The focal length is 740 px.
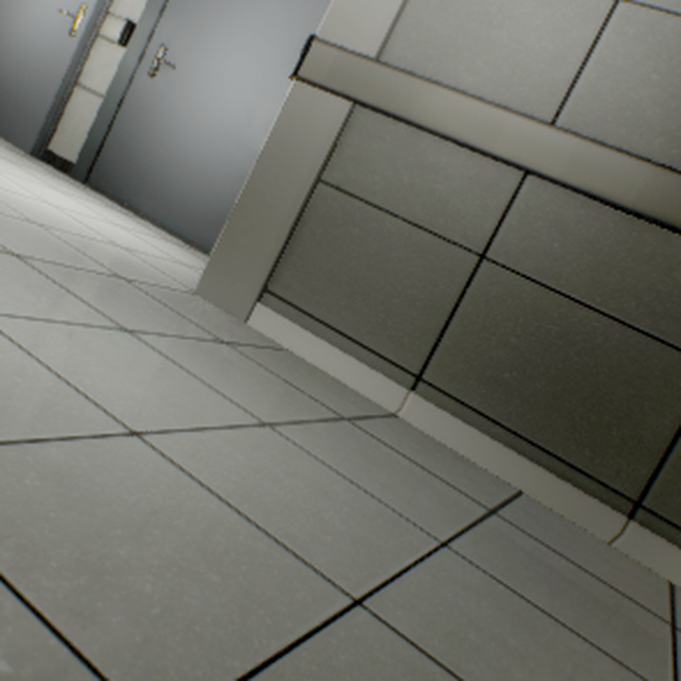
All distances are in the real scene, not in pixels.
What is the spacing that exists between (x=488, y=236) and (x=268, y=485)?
1.52m

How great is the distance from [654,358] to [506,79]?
110cm

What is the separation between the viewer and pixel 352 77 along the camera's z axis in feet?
9.29

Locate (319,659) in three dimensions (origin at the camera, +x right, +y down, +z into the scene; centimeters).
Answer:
(-3, 40, 95)

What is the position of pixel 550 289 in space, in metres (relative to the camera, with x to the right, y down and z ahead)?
(0.71, -0.18, 2.54)

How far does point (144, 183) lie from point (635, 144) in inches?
129

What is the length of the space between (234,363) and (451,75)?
1.38 m

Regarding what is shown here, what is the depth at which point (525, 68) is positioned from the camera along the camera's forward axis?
103 inches

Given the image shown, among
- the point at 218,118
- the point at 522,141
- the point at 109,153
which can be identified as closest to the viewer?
the point at 522,141

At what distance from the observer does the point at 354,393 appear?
270 centimetres

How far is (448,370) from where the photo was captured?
2664 millimetres

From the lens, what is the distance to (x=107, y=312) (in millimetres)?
2063

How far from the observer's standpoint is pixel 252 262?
2971 mm

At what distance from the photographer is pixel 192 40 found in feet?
15.5

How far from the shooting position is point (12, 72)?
508 centimetres

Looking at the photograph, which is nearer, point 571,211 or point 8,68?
point 571,211

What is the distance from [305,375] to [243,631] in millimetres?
1686

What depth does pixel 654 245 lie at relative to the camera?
243cm

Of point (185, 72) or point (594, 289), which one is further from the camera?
point (185, 72)

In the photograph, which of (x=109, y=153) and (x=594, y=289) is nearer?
(x=594, y=289)

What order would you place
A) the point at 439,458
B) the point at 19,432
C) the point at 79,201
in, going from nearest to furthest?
1. the point at 19,432
2. the point at 439,458
3. the point at 79,201

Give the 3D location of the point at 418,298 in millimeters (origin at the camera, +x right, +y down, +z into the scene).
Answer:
(281, -157, 2723)

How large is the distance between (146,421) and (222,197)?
3.32 m
